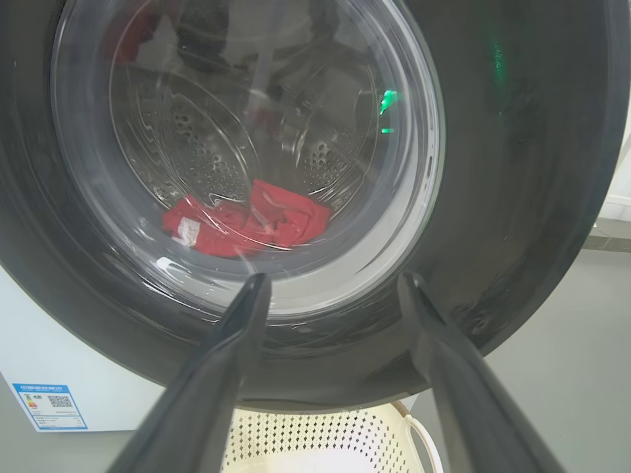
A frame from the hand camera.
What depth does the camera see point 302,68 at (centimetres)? Its depth is about 28.9 cm.
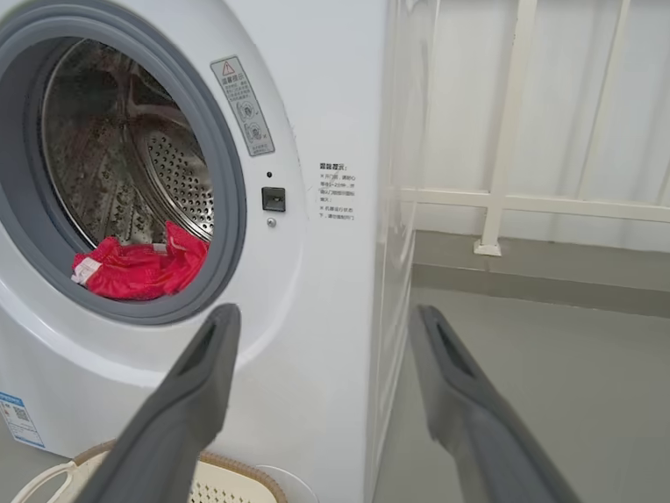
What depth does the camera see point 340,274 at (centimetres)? Its depth is about 36.6 cm.
